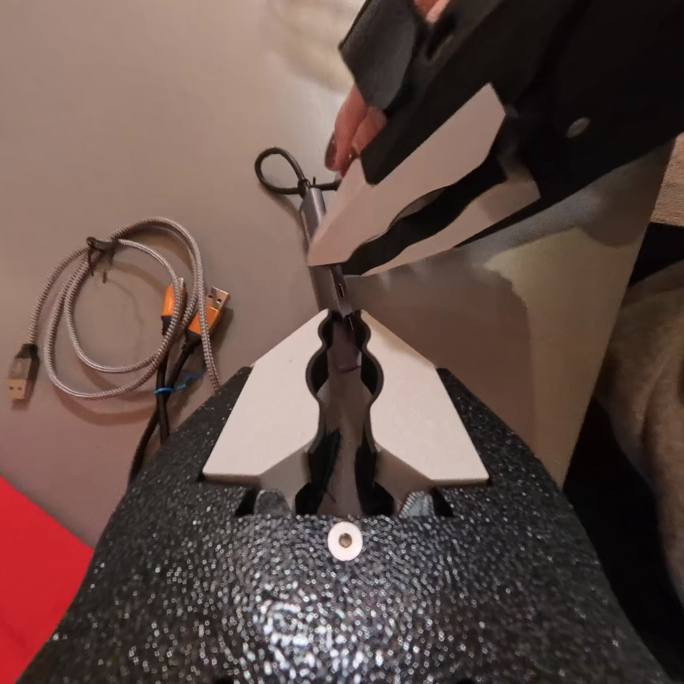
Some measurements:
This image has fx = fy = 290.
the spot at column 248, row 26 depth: 0.231 meters
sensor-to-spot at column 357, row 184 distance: 0.104 meters
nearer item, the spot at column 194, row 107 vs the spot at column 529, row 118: the spot at column 529, row 118
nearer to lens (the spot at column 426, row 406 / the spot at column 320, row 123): the spot at column 426, row 406
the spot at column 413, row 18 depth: 0.076 meters
